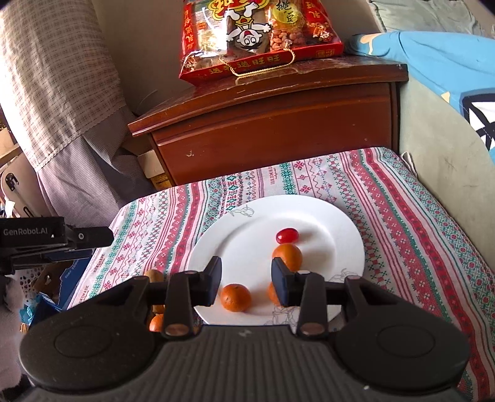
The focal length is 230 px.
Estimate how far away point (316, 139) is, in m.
0.37
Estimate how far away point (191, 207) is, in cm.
39.7
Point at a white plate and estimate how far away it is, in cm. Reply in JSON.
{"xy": [343, 244], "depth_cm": 23.9}
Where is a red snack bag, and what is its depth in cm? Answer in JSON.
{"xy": [257, 34], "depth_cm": 41.1}
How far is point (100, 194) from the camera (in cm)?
54.8
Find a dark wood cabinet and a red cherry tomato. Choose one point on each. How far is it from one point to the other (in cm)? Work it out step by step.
Dark wood cabinet: at (278, 124), depth: about 36.0 cm
Red cherry tomato: at (287, 236), depth: about 26.7 cm
Gap in the image plane: about 17.1 cm
Depth gap = 36.0 - 26.7 = 9.3 cm
Total distance = sqrt(gap in the image plane^2 + depth gap^2) = sqrt(17.1^2 + 9.3^2) = 19.5 cm
